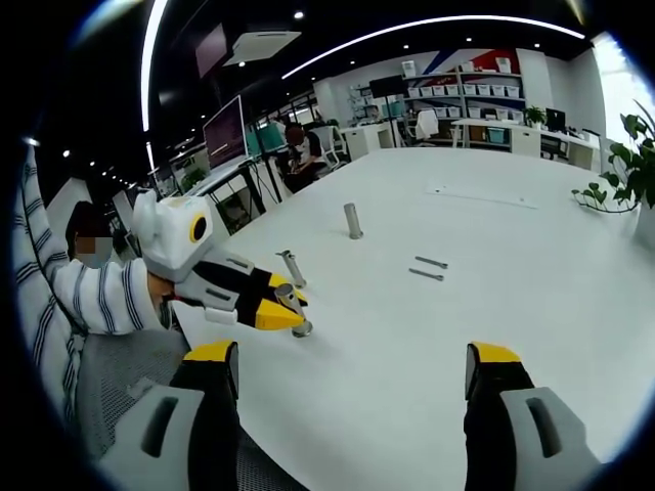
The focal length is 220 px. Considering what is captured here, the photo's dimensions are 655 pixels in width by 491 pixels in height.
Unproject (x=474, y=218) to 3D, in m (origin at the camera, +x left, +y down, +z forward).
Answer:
(-0.254, -0.061, 0.358)

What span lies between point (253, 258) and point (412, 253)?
322mm

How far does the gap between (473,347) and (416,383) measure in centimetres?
10.8

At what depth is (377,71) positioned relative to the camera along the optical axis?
4.065 m

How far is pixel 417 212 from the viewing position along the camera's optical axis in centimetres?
42.6

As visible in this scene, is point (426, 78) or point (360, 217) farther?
point (426, 78)

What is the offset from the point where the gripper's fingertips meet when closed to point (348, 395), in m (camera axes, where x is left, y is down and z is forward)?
(-0.003, 0.077, 0.049)

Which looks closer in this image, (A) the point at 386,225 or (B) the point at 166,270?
(B) the point at 166,270

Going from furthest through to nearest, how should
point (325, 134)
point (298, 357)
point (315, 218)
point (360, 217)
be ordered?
point (325, 134), point (315, 218), point (360, 217), point (298, 357)

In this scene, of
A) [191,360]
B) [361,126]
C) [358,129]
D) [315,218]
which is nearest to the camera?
[191,360]

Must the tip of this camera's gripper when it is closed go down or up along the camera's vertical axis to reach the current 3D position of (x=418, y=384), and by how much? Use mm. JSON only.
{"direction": "down", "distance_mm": 63}

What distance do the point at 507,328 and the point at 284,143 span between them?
1.962m

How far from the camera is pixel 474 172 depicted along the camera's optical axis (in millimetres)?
554

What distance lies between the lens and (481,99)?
3.034 metres

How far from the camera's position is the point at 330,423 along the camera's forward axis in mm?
152

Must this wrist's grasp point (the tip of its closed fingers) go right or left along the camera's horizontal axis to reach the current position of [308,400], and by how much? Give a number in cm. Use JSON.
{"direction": "left", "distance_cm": 3.7}

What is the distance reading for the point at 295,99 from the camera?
5.127 metres

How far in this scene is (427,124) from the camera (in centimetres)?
351.9

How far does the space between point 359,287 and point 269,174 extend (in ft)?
6.121

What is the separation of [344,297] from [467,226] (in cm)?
25.2

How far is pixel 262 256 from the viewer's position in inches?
17.12

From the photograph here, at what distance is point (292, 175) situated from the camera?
7.801 feet

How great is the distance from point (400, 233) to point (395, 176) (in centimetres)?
34.6

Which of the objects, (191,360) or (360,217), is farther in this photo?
(360,217)

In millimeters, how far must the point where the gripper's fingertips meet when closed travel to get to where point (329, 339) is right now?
120

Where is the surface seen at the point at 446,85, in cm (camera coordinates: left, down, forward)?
(-230.6, -362.6, 331.3)

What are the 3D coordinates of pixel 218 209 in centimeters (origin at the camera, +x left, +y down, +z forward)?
(118.4, -39.7, 182.5)
